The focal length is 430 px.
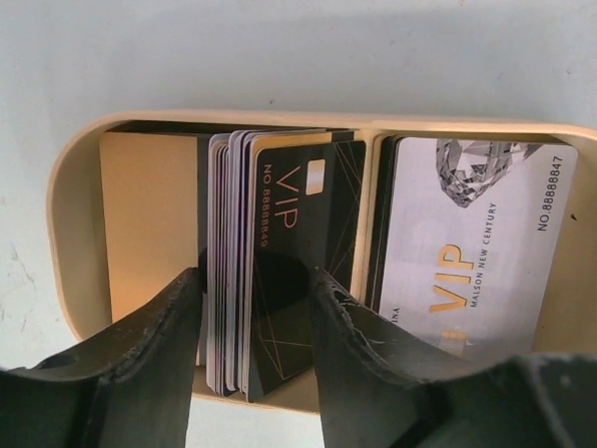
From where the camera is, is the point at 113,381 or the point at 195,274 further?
the point at 195,274

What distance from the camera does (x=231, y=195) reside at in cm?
12.4

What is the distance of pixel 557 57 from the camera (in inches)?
5.79

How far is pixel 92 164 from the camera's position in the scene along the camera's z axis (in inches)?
5.67

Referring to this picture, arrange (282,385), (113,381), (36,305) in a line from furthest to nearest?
(36,305) > (282,385) > (113,381)

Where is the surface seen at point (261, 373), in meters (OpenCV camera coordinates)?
(-0.012, 0.049, 0.141)

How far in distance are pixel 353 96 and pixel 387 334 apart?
97 mm

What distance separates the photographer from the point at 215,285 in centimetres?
13.4

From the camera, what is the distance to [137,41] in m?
0.16

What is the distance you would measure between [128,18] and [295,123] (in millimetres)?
87

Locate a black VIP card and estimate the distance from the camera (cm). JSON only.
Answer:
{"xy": [293, 213], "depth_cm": 13.3}

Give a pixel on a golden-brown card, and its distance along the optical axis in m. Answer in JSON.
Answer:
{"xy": [146, 225], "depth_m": 0.144}

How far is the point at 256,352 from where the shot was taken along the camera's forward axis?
0.14m

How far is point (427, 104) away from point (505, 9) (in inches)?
1.44

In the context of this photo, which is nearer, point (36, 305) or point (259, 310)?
point (259, 310)

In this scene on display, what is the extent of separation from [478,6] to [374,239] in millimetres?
84

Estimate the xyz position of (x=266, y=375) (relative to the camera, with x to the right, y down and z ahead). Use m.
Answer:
(-0.011, 0.051, 0.143)

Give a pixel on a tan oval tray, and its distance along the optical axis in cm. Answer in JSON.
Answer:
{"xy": [67, 204], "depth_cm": 14.4}

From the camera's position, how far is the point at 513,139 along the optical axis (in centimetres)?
14.2

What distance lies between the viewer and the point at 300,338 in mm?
149

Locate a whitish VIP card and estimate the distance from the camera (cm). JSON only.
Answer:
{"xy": [473, 235], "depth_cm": 15.2}
